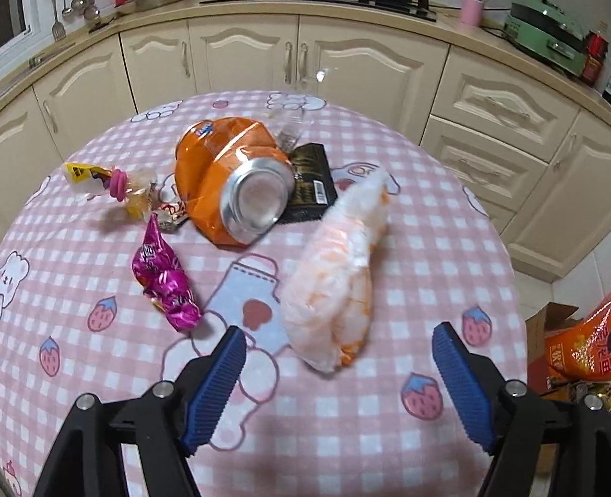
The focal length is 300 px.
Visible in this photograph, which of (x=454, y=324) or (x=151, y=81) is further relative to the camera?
(x=151, y=81)

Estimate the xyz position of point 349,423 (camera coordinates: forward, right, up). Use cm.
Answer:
(14.7, 2.3, -10.0)

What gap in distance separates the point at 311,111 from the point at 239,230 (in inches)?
8.27

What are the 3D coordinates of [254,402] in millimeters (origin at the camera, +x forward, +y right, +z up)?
(155, -32, -89)

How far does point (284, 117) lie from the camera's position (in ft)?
1.06

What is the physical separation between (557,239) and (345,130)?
39.60 inches

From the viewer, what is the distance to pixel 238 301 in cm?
19.4

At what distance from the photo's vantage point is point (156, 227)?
0.18 meters

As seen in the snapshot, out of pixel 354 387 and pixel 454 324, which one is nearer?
pixel 354 387

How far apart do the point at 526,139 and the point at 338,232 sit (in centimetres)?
80.1

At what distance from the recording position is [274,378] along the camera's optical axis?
164mm

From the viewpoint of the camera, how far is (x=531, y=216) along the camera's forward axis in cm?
79.2

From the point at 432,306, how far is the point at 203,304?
15.8 centimetres

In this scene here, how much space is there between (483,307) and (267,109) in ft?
1.06

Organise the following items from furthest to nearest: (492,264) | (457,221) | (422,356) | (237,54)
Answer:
(237,54) > (457,221) > (492,264) > (422,356)

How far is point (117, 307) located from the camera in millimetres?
187

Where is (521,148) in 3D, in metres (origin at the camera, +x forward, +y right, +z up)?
(0.647, 0.606, 0.292)

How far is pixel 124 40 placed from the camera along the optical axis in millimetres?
799

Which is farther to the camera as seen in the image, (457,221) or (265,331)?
(457,221)

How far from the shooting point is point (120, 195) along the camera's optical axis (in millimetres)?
213

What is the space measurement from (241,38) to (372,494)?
1002 mm

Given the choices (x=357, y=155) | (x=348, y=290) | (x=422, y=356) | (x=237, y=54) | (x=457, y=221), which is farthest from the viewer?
(x=237, y=54)

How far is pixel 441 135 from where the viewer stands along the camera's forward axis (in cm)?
74.4
